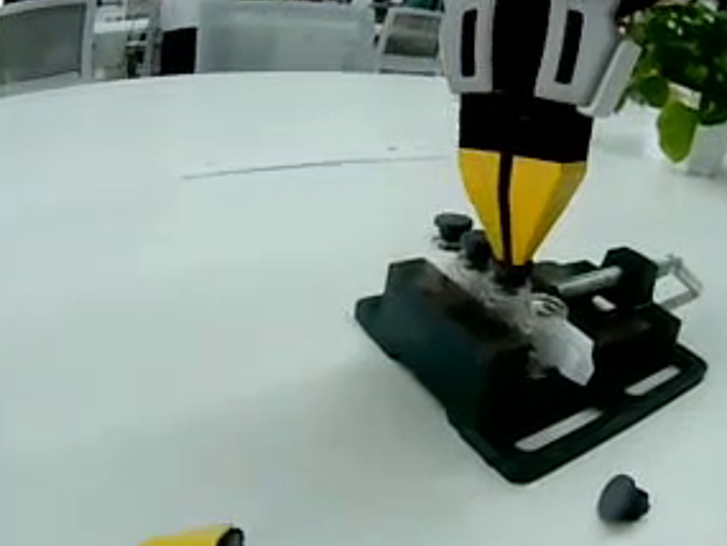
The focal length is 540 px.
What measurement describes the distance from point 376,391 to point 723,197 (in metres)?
0.623

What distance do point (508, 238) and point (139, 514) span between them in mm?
175

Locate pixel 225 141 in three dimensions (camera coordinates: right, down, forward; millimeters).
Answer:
(-160, -145, 584)

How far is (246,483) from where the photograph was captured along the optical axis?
18.4 centimetres

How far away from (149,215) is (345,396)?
24.8 centimetres

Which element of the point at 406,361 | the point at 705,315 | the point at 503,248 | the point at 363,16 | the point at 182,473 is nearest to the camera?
the point at 182,473

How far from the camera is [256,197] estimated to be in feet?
1.435

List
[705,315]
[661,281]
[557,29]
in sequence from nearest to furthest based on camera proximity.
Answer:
[557,29] → [705,315] → [661,281]

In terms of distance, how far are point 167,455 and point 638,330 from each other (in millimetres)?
226

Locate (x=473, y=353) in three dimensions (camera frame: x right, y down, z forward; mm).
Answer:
(41, 30, 198)

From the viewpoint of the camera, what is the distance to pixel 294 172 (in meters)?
0.501

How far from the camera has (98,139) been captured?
23.07 inches

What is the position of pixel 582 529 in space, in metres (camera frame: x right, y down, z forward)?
(0.074, 0.093, 0.166)

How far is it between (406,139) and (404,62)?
8.425 ft

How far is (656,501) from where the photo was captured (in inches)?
6.88

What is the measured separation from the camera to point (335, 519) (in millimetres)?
173

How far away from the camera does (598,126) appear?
0.946 m

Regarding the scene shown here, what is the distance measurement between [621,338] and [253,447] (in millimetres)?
175

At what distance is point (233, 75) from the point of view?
1030 mm

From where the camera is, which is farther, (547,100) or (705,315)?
(705,315)

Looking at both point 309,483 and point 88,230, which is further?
point 88,230

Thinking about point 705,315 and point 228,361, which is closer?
point 228,361

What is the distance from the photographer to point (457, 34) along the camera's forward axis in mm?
198
